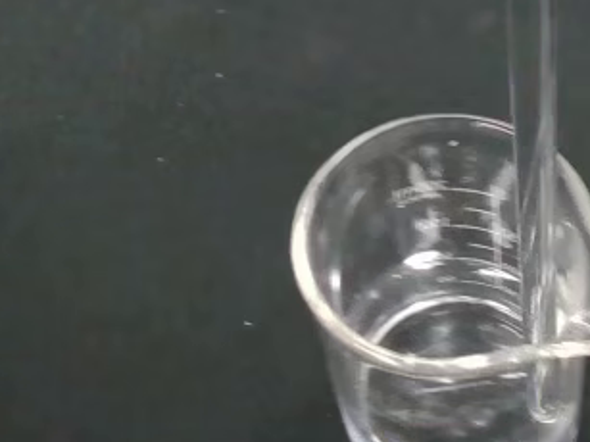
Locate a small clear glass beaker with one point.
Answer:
(460, 319)

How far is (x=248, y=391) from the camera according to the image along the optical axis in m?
0.349

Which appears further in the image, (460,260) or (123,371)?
(123,371)

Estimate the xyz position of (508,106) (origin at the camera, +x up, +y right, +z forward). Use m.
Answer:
(0.039, 0.072, 0.392)

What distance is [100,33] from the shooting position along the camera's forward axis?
0.437 metres

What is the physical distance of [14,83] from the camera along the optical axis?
42.9 cm

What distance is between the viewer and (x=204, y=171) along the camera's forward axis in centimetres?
39.5

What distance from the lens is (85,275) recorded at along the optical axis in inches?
14.93

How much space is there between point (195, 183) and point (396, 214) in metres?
0.113

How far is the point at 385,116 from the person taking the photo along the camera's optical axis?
39.8 centimetres

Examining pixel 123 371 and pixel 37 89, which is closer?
pixel 123 371

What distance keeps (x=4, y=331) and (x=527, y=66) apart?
0.627 feet

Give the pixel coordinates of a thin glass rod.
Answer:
(527, 49)

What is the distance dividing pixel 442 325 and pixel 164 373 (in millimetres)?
85

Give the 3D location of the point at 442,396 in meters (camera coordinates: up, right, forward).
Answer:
(-0.038, 0.032, 0.252)

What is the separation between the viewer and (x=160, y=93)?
0.417 metres

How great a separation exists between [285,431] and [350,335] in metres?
0.100

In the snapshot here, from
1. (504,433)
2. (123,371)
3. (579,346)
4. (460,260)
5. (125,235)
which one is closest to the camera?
(579,346)

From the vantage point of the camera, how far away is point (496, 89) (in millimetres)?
397
